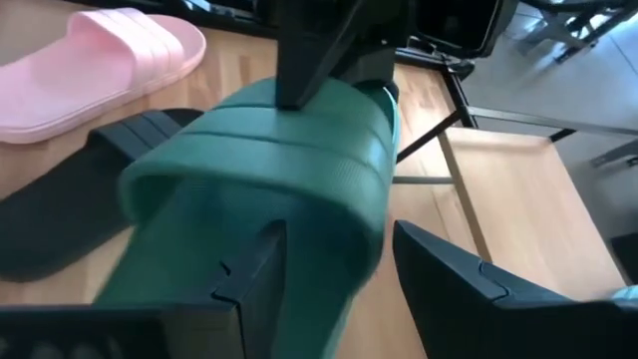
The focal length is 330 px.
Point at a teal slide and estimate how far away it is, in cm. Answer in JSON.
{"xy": [260, 165], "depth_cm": 10.4}
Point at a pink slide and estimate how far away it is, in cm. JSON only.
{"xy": [110, 75], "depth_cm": 38.2}
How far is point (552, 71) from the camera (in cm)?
302.8
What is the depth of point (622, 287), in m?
0.36
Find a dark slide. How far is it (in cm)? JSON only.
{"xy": [61, 214], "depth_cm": 28.3}
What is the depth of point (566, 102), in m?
2.86
